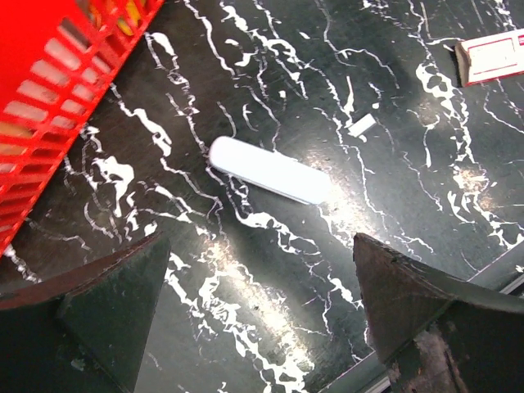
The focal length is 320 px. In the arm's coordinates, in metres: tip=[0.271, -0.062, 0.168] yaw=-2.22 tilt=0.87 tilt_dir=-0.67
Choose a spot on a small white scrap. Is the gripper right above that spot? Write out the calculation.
Small white scrap: at (366, 122)
Where the gripper would land: (256, 220)
Error right in the image: about 0.106 m
Error up in the image: about 0.095 m
Image right, in the arm's axes = (cos(yaw), sin(yaw)) = (cos(-2.22), sin(-2.22)) = (-0.605, -0.797)
Image up, in the arm's axes = (-sin(yaw), cos(yaw)) = (0.797, -0.605)
Move = error right * image right + error up * image up = 0.106 * (-0.605, -0.797) + 0.095 * (0.797, -0.605) = (0.012, -0.142) m
Target = tip + move = (0.271, -0.062) + (0.012, -0.142) = (0.283, -0.204) m
Distance to move = sqrt(0.012^2 + (-0.142)^2) = 0.143 m
Lined up (within 0.02 m)? 0.143 >= 0.02, so no
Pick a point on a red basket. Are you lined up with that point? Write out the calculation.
Red basket: at (64, 48)
Where the gripper would land: (256, 220)
Error right in the image: about -0.126 m
Error up in the image: about 0.116 m
Image right, in the arm's axes = (cos(yaw), sin(yaw)) = (cos(-2.22), sin(-2.22)) = (-0.605, -0.797)
Image up, in the arm's axes = (-sin(yaw), cos(yaw)) = (0.797, -0.605)
Move = error right * image right + error up * image up = -0.126 * (-0.605, -0.797) + 0.116 * (0.797, -0.605) = (0.169, 0.030) m
Target = tip + move = (0.271, -0.062) + (0.169, 0.030) = (0.440, -0.032) m
Distance to move = sqrt(0.169^2 + 0.030^2) = 0.172 m
Lined up (within 0.02 m)? 0.172 >= 0.02, so no
